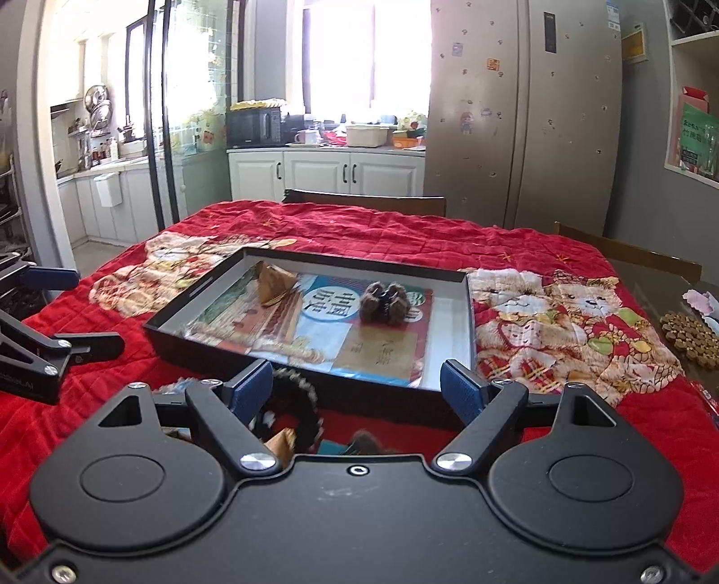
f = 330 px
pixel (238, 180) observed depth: 2.2 metres.
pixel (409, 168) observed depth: 1.8 metres.
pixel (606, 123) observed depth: 1.1 metres.
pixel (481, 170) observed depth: 1.4 metres.
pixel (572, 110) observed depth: 1.1 metres.
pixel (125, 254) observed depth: 0.5 metres.
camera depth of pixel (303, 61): 2.1 metres.
